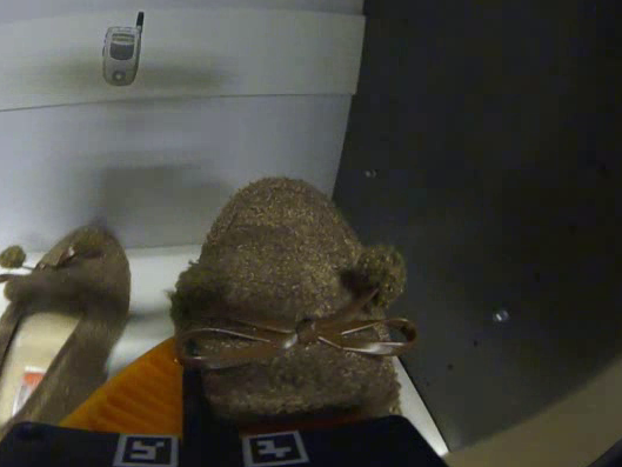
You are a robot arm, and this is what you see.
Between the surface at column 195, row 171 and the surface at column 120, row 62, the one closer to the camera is the surface at column 120, row 62.
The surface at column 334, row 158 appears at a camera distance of 13 inches.
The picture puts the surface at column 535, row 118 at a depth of 5 inches.
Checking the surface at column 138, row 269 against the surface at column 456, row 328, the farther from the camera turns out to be the surface at column 138, row 269.
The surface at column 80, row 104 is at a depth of 8 inches.
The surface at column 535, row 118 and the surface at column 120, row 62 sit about 9 inches from each other.
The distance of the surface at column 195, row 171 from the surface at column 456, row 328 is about 9 inches.
